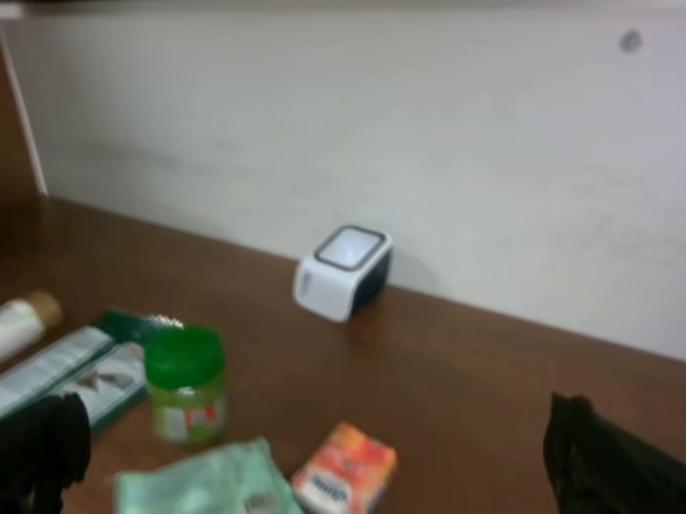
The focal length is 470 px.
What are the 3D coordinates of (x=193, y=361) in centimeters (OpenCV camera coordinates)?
(-11.9, 8.4, 36.1)

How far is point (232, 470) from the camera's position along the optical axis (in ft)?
1.070

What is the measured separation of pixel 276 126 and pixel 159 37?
0.259m

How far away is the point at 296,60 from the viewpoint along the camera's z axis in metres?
0.646

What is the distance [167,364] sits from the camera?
13.99 inches

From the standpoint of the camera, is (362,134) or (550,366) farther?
(362,134)

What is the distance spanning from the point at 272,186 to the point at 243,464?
48.7 centimetres

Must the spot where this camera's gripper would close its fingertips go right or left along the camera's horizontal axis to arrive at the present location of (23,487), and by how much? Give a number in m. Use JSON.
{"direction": "left", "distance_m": 0.048}

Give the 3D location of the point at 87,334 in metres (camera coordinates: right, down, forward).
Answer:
(-0.288, 0.088, 0.501)

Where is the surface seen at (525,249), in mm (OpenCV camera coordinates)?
(229, -10, 607)

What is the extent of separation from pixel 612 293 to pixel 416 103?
33.2 centimetres

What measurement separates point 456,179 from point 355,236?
15.1 centimetres

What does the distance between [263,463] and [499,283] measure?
41.5 cm

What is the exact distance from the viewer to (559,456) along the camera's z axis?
9.4cm

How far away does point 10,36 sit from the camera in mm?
884

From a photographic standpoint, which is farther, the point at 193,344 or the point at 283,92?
the point at 283,92

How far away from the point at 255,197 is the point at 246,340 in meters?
0.296

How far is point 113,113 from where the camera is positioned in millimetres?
834

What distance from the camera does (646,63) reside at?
490 mm

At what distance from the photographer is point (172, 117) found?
2.549 feet

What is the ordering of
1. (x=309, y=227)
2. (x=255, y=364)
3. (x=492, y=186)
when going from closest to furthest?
(x=255, y=364)
(x=492, y=186)
(x=309, y=227)

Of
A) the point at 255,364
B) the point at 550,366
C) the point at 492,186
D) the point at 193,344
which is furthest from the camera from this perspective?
the point at 492,186

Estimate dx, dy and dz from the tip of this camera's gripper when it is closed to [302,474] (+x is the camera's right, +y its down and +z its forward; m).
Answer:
(-0.022, 0.127, 0.247)

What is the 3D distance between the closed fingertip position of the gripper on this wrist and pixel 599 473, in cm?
5.3

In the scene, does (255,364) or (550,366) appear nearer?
(255,364)

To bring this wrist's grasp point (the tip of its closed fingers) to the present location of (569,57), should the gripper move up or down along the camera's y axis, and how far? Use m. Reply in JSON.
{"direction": "up", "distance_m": 0.249}

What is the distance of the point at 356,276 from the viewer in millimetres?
579
